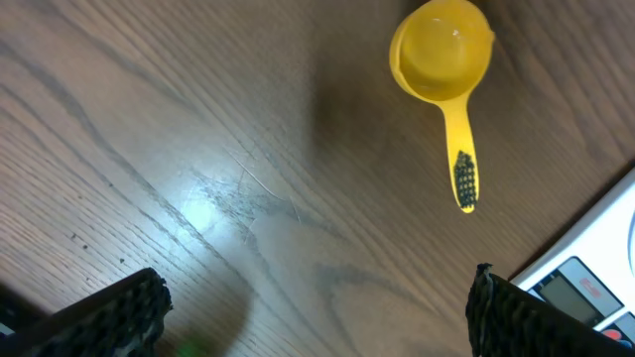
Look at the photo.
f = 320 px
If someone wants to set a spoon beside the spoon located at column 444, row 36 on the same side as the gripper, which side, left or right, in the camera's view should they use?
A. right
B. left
B.
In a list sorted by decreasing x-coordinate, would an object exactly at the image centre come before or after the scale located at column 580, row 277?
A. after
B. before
A.
